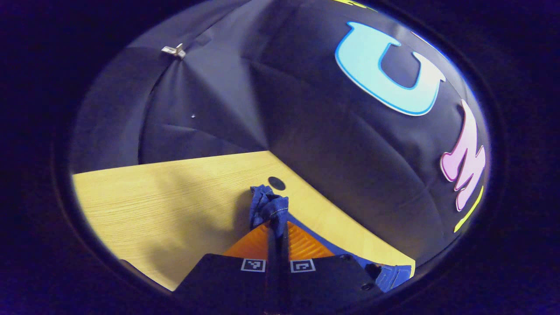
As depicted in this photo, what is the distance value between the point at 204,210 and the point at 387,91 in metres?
0.44

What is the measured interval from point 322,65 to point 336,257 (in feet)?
1.30

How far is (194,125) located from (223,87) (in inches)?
7.03

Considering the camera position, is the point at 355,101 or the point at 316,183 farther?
the point at 316,183

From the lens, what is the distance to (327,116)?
0.32 m

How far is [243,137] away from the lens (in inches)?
18.19

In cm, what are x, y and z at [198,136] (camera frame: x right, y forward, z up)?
(-28.6, 43.1, 9.5)

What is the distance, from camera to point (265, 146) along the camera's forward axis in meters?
0.48

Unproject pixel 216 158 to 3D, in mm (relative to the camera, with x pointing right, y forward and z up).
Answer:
(-152, 313, 6)

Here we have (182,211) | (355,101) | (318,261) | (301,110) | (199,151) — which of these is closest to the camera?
(318,261)

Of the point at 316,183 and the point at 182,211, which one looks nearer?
the point at 182,211

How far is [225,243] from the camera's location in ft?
0.50

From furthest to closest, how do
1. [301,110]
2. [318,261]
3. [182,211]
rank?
[301,110], [182,211], [318,261]

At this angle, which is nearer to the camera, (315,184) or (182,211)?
(182,211)

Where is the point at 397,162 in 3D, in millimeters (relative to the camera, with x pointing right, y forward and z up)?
(285, 249, -5)

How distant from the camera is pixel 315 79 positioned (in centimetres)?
28.8

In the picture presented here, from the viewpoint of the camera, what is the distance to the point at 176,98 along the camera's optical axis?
1.058 feet

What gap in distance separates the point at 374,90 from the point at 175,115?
573mm

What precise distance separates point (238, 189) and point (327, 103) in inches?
11.84

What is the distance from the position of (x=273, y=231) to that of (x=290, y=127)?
0.33 meters

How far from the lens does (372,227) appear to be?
0.34 metres

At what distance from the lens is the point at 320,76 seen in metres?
0.28

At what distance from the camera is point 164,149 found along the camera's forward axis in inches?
15.00
